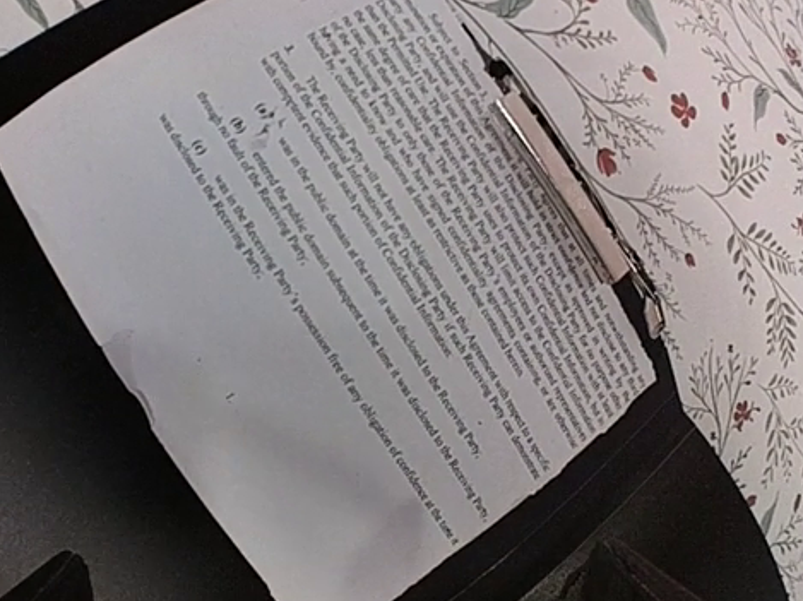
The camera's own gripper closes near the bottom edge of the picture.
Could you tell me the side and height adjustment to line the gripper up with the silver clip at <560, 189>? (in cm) Move 7.0 cm to the right and 4.2 cm up.
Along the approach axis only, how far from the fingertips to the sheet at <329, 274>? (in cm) About 9.4 cm.
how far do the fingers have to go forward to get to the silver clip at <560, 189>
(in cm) 10.5 cm along the approach axis.
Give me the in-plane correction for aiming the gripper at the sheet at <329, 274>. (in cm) 0.2 cm to the left and 1.8 cm up should do it.
